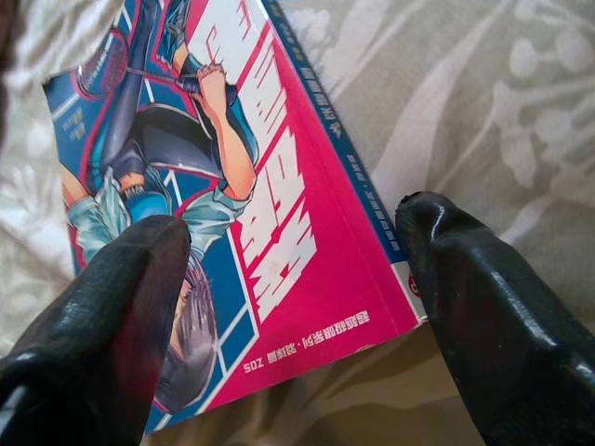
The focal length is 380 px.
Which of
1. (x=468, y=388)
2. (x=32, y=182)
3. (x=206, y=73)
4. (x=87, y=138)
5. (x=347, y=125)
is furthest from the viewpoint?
(x=32, y=182)

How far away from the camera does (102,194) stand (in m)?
0.177

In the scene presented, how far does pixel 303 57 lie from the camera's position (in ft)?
0.399

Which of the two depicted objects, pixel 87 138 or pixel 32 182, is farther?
pixel 32 182

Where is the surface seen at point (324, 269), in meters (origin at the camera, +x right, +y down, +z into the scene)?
(0.008, 0.014, 0.103)

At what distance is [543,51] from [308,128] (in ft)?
0.198

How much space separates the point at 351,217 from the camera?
0.099 metres

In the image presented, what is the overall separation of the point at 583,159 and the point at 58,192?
0.256 metres

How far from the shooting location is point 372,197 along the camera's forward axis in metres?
0.101

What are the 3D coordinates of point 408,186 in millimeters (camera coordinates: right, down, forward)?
(30, -9, 98)

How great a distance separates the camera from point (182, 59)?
0.504 ft

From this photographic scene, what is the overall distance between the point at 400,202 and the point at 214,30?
0.333ft

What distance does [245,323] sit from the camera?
0.122 meters

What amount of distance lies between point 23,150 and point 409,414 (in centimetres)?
31.5

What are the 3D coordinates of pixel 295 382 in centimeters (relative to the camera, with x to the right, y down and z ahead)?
(0.0, 5.4, 12.2)

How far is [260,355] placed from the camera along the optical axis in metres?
0.117

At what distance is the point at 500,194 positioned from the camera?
0.283 feet

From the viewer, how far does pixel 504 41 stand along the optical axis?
88mm

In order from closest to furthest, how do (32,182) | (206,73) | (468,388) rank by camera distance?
(468,388) < (206,73) < (32,182)

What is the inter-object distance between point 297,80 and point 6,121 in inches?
12.50

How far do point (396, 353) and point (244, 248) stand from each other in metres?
0.058

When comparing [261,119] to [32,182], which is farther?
[32,182]

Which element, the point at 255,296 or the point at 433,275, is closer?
the point at 433,275
